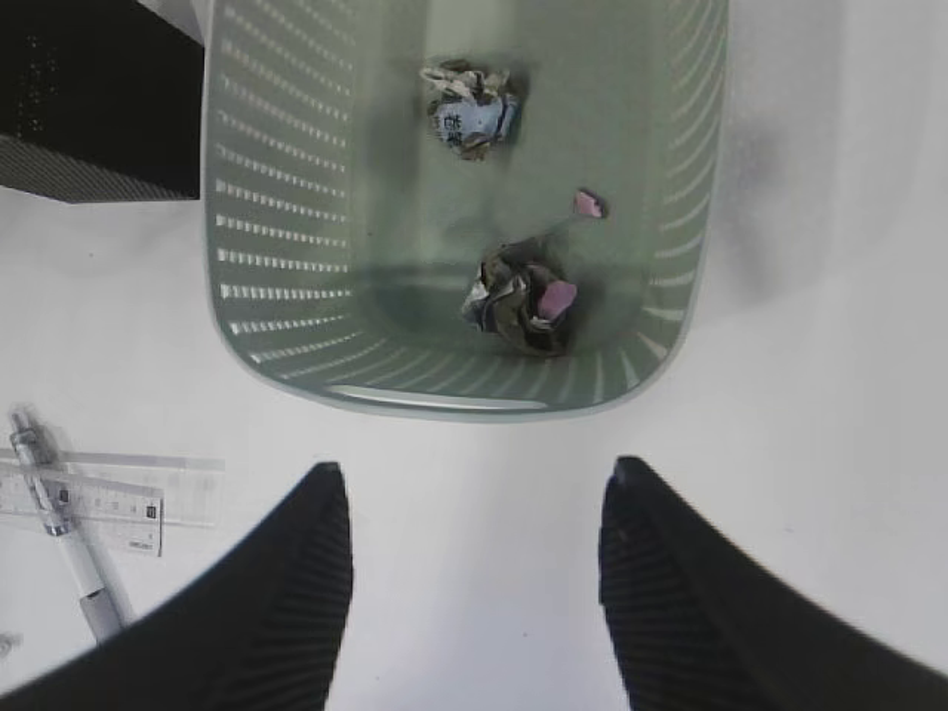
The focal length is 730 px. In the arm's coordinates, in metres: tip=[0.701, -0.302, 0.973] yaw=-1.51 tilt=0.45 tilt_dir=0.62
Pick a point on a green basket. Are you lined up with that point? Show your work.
Green basket: at (350, 228)
Going straight down, the gripper lands at: (541, 401)
Gap right in the picture ≈ -0.093 m
Gap up in the picture ≈ 0.059 m
Picture right, in the arm's axes = (cos(yaw), sin(yaw)) = (cos(-1.51), sin(-1.51)) = (0.061, -0.998)
Picture up, in the arm's axes = (-sin(yaw), cos(yaw)) = (0.998, 0.061)
Move = gap right * picture right + gap up * picture up = -0.093 * (0.061, -0.998) + 0.059 * (0.998, 0.061) = (0.053, 0.096) m
Target = tip + move = (0.701, -0.302) + (0.053, 0.096) = (0.754, -0.206) m
Length of the move = sqrt(0.053^2 + 0.096^2) = 0.110 m
Lined up (within 0.02 m)? 0.110 >= 0.02, so no
